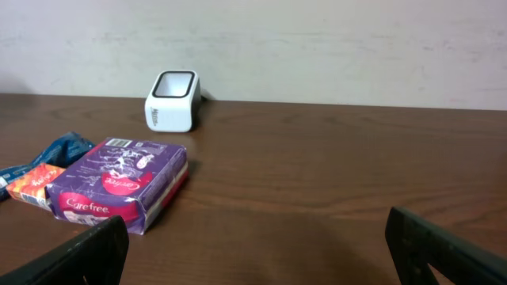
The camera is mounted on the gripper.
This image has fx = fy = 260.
Which direction, as seen by the camera, would carry the small orange packet seen at [25, 189] away from the barcode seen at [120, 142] rather than toward it: right or left? -> left
In a mirror-image copy of this photo, is the small orange packet seen at [25, 189] to the right or left of the purple pack? -> right
If the gripper and the barcode were listed in the camera's left-to-right order, would the barcode come last? -> no
Measured horizontally, which side edge of the photo is a shorter distance from the purple pack: left or right? -> left
